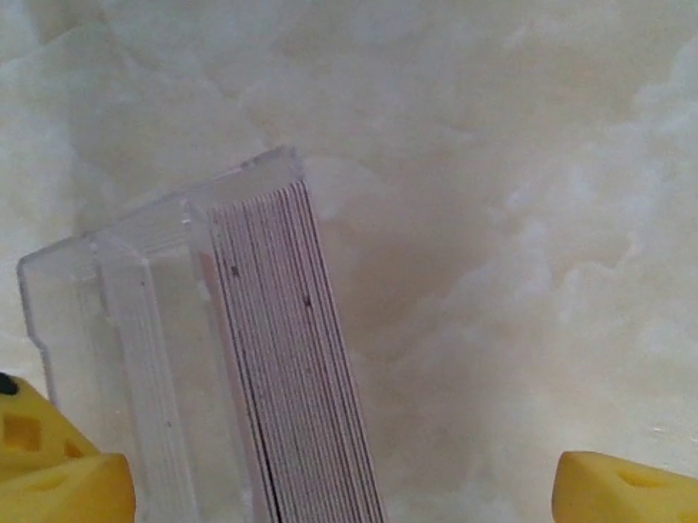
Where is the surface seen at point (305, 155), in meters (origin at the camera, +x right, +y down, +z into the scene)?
(-0.015, -0.036, 0.191)

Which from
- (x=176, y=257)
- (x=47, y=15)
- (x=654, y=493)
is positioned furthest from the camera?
(x=47, y=15)

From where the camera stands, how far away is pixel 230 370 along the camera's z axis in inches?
4.18

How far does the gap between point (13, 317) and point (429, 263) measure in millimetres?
167

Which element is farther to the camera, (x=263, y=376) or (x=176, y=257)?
(x=176, y=257)

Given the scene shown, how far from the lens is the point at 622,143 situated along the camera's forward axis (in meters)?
0.165

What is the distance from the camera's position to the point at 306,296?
0.344 feet

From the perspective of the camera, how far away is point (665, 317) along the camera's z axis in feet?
0.520

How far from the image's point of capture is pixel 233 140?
0.653ft

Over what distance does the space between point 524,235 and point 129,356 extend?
0.144m

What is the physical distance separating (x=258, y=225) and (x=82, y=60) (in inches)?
6.26

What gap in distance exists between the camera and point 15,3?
231 millimetres

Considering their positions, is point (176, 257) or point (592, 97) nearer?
point (592, 97)

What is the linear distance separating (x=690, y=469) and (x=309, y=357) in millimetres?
121

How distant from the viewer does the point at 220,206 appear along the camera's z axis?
0.362ft

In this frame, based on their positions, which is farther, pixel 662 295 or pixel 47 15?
pixel 47 15

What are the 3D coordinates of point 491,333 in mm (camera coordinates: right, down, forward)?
(43, 22, 171)

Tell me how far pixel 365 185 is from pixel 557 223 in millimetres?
61

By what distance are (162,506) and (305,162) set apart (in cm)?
13.2

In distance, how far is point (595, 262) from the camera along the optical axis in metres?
0.165

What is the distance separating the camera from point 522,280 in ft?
0.557

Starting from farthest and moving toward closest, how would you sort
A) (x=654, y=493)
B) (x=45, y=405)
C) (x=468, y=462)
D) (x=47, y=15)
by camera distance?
(x=47, y=15) > (x=468, y=462) > (x=45, y=405) > (x=654, y=493)

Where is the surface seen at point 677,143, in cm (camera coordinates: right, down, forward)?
(9.3, -3.4, 16.1)
